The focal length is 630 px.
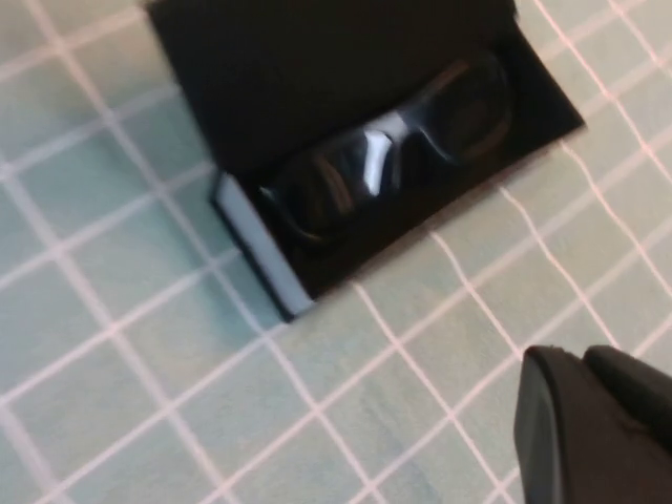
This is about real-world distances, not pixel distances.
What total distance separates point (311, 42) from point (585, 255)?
172 mm

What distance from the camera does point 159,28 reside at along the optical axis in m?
0.229

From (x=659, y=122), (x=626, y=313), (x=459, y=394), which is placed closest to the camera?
(x=459, y=394)

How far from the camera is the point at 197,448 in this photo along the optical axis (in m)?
0.253

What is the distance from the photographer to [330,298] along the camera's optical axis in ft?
0.924

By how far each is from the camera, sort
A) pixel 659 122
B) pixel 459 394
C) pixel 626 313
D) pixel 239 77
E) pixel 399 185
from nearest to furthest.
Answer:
1. pixel 239 77
2. pixel 399 185
3. pixel 459 394
4. pixel 626 313
5. pixel 659 122

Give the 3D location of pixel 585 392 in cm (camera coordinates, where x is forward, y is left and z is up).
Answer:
(9.3, -3.7, -1.9)

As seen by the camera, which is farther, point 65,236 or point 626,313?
point 626,313

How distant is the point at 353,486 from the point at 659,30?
0.305 metres

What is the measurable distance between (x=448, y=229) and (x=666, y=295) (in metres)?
0.119

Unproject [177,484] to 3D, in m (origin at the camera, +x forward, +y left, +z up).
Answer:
(0.249, 0.060, -0.087)

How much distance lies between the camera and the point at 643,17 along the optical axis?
14.37 inches

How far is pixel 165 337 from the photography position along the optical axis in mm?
260

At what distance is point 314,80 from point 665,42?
0.234 meters

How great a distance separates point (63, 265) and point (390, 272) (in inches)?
5.48

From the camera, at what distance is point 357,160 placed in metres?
0.255

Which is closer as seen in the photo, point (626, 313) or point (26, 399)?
point (26, 399)

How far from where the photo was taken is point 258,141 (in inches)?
9.55

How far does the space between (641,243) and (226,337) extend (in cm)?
21.5

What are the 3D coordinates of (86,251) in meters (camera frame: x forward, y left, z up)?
(0.261, 0.100, 0.004)

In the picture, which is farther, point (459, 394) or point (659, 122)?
point (659, 122)

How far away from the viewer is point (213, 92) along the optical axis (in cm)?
23.6

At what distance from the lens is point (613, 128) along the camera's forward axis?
34.1cm
